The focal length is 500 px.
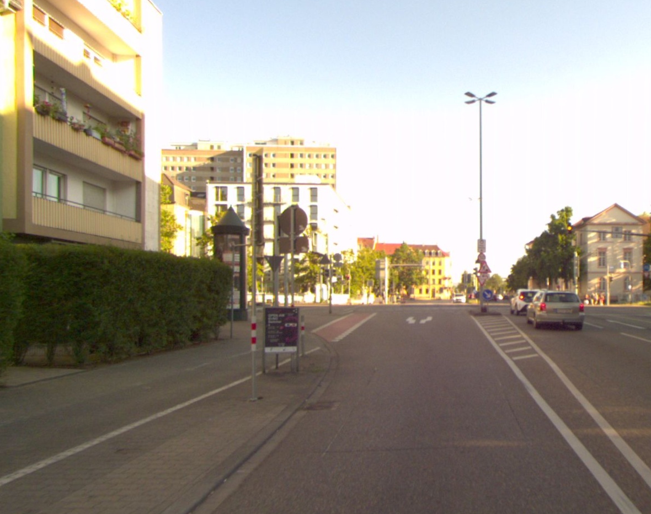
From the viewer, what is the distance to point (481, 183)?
32043 mm

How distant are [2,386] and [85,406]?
195 centimetres

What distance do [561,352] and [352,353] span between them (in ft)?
17.9

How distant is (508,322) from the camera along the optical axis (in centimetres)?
1977

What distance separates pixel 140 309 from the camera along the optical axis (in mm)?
12284

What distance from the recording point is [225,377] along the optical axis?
10454 mm

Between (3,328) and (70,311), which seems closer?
(3,328)

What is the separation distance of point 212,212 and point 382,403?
79.7 m

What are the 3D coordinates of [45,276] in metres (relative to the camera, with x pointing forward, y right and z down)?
(11.01, -4.92, 0.42)

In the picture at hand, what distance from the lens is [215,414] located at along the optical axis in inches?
291

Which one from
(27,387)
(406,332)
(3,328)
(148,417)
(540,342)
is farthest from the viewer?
(406,332)

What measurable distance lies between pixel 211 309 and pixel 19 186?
7447mm

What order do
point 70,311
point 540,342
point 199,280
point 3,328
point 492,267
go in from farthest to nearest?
point 492,267 > point 199,280 > point 540,342 > point 70,311 > point 3,328

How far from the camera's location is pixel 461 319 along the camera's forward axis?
23003 millimetres

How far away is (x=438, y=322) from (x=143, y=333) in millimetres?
13427

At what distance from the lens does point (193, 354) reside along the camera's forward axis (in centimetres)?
1392

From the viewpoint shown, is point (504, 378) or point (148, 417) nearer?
point (148, 417)

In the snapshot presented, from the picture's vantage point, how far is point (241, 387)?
9283mm

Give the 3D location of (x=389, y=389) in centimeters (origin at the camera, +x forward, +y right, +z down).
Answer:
(839, 116, 225)

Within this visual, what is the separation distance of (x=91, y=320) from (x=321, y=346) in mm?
6363

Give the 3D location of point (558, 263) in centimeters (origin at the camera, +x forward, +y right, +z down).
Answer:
(7206, 3656, 90)

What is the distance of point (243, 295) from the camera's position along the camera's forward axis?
81.7 feet

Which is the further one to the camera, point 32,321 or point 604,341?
point 604,341
